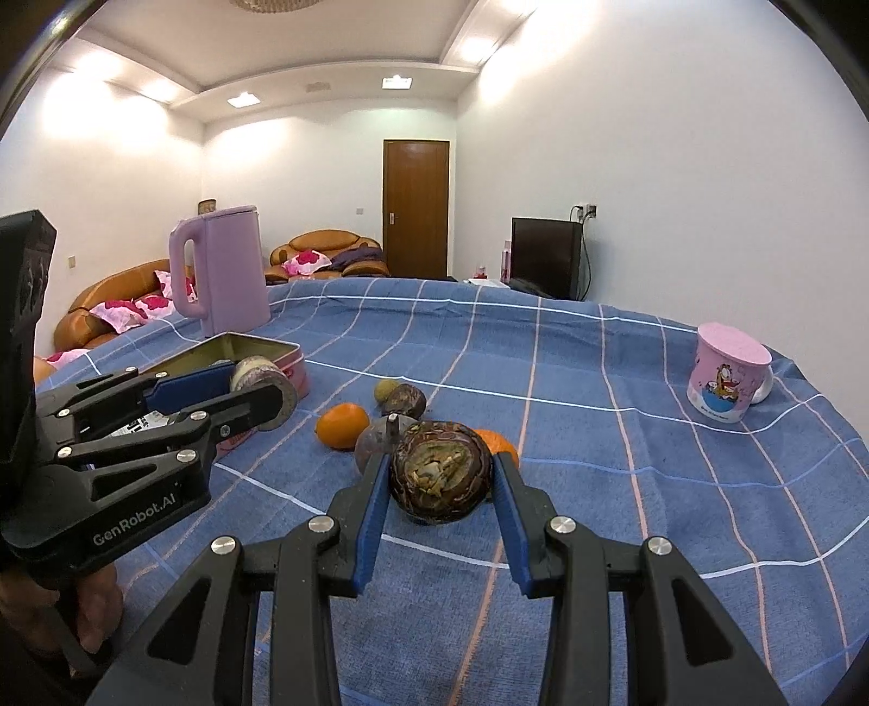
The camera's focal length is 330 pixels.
Operator: Estimate the camera-relative 3D coordinates of the pink cartoon mug. Units: metres. Axes: x right, y down, z forward.
Robot: 0.292, 0.016, 0.265
Operator: Provide the 3D position vector of the lilac kettle in the camera's frame, axes x right, y down, z forward, in metres.
Robot: -0.340, -0.190, 0.437
